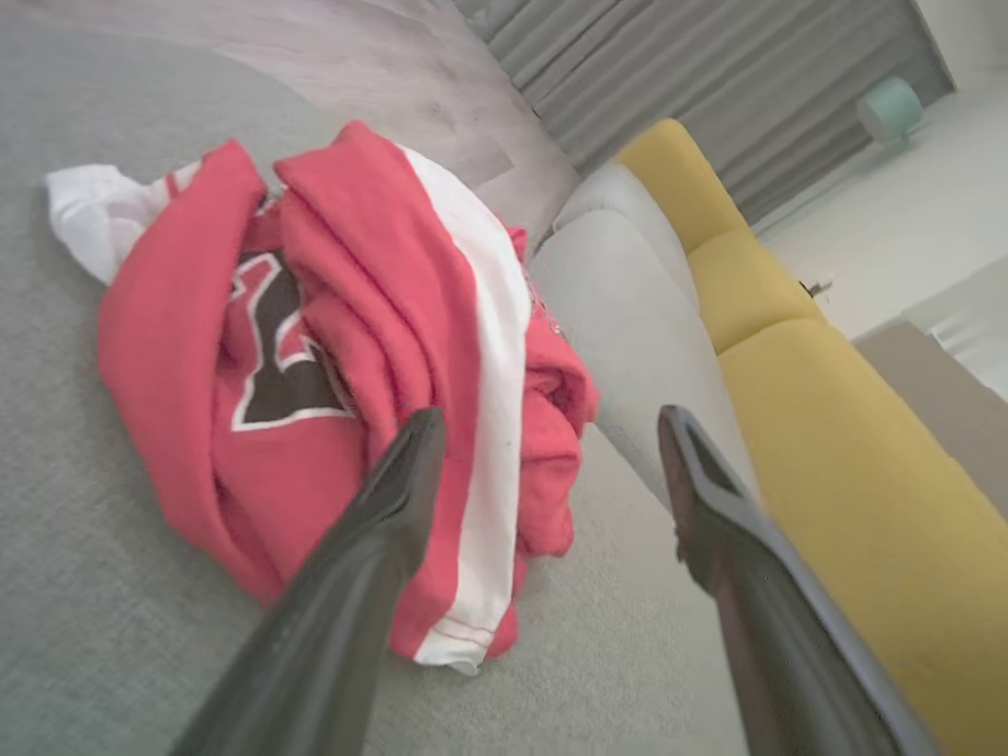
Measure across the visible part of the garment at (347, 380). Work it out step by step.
Actual size ~ 17.5 cm
Opposite edges: (128, 255), (567, 507)
Apparent size = sqrt((567 - 128)**2 + (507 - 255)**2) = 506 px
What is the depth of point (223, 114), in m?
0.290
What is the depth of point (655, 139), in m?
2.666
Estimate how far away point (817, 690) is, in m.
0.064
